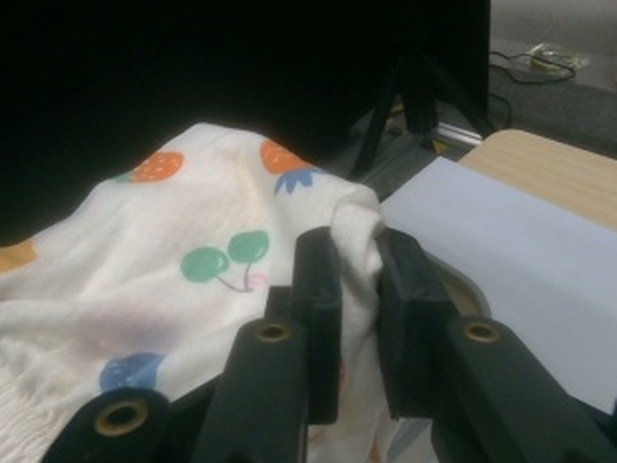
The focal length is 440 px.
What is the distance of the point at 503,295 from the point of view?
31.5cm

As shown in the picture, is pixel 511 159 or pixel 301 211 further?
pixel 511 159

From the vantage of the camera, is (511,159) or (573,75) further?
(573,75)

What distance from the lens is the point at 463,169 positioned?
1.377ft

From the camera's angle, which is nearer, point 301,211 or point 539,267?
point 301,211

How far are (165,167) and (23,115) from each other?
0.806 meters

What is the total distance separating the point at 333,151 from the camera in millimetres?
1470

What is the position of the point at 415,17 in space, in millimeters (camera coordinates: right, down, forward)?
(302, -603, 1217)

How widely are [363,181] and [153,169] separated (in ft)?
4.351

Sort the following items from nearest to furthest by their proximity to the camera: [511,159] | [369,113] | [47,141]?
[511,159] < [47,141] < [369,113]

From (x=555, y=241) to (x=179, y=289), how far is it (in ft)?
1.023

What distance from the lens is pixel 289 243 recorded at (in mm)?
123

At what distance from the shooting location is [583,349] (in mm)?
273

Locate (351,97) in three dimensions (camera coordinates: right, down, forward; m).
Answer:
(0.136, -0.424, 1.373)

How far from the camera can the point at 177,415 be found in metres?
0.061

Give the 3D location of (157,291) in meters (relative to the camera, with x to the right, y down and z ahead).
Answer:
(-0.043, 0.017, 0.124)

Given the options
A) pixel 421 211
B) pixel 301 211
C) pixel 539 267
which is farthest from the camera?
pixel 421 211

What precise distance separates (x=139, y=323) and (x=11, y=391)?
0.100 feet

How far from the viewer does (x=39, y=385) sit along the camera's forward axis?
0.316 feet

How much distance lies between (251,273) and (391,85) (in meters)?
1.390

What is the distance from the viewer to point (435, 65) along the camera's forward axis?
4.321 feet

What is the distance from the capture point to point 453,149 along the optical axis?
4.880ft

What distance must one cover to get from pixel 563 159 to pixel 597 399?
9.88 inches
